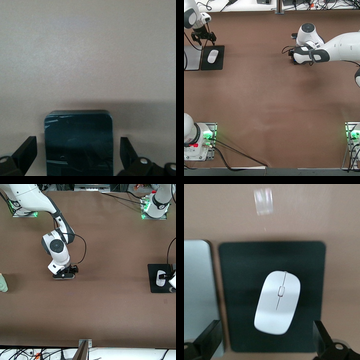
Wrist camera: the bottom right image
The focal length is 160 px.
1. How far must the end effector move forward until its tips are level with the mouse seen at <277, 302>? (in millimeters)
84mm forward.
